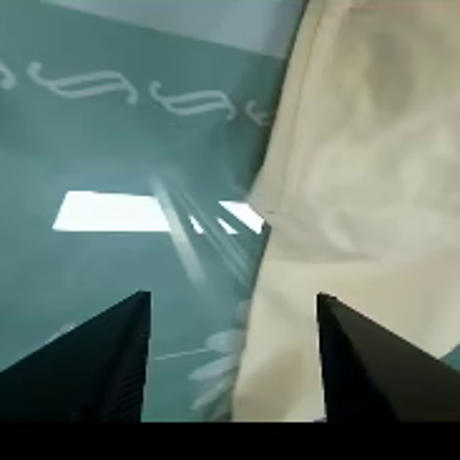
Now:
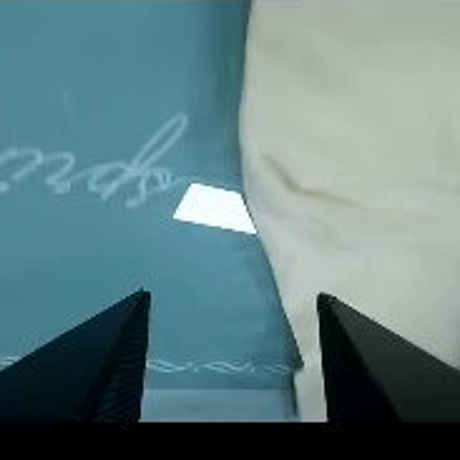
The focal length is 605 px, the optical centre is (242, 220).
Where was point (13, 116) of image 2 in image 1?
out of view
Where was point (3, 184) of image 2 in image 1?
out of view
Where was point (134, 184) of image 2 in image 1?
hidden
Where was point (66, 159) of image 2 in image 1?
out of view
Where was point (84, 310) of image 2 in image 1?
out of view
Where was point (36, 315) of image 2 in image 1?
out of view
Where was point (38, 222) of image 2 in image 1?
out of view
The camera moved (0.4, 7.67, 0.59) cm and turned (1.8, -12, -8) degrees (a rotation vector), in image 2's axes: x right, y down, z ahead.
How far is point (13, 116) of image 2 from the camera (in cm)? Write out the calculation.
Same point in image 1: out of view, so can't triangulate
Depth ≈ 20.4 cm
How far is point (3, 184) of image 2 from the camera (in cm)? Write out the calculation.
Same point in image 1: out of view, so can't triangulate
Depth ≈ 21.9 cm
